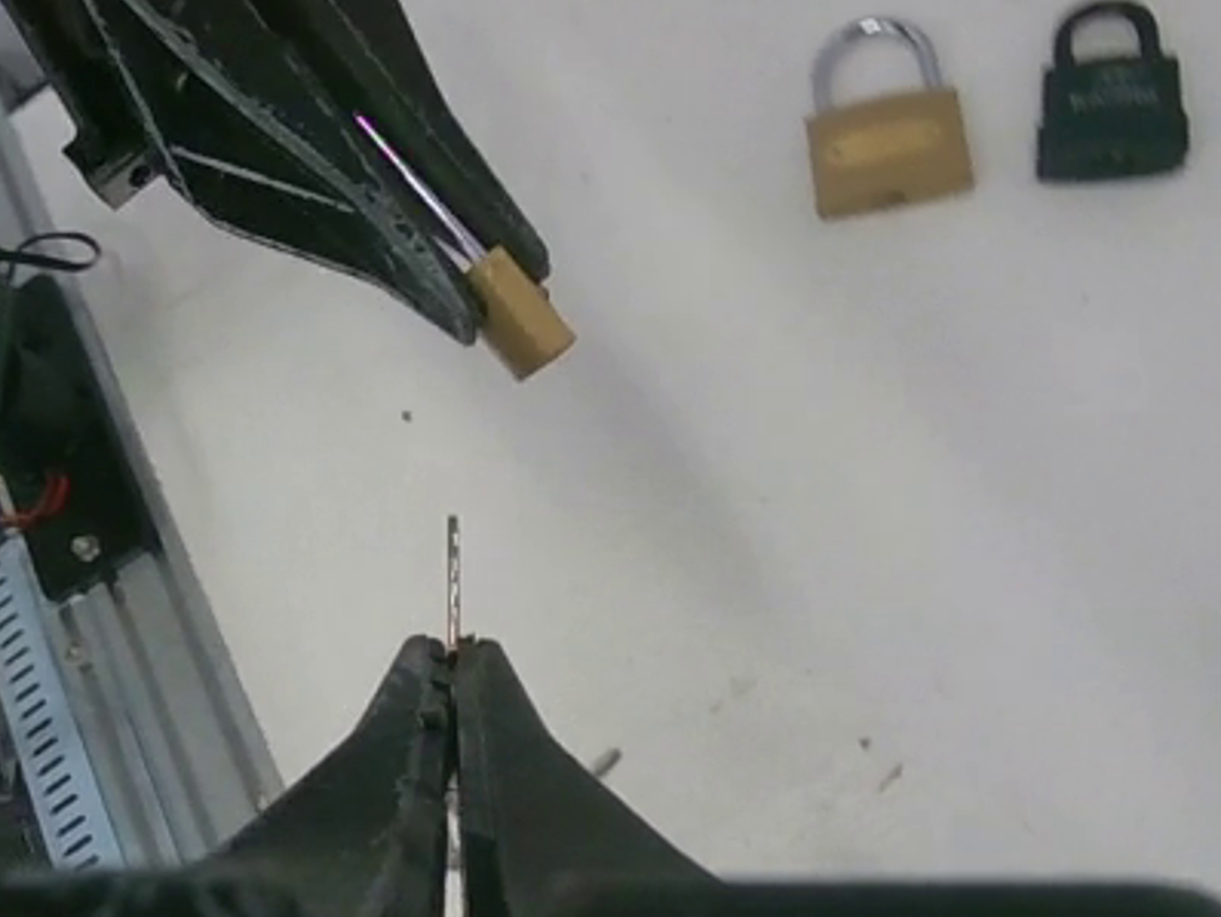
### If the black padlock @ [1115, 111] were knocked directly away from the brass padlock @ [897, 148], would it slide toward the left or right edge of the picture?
Right

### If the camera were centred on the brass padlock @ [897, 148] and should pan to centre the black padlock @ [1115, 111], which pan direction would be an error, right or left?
Left

